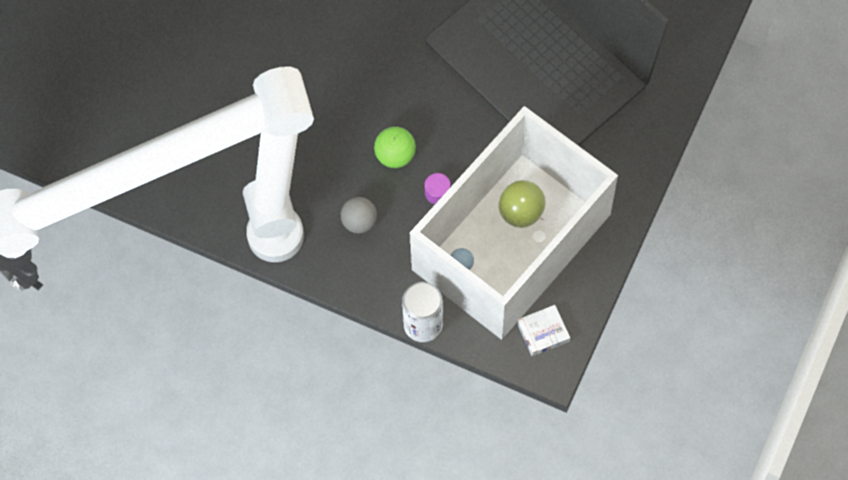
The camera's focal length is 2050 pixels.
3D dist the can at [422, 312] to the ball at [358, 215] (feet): 0.8
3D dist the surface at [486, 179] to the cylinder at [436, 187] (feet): 0.3
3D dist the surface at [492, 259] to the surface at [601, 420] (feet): 2.6
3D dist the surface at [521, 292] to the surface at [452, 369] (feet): 3.0
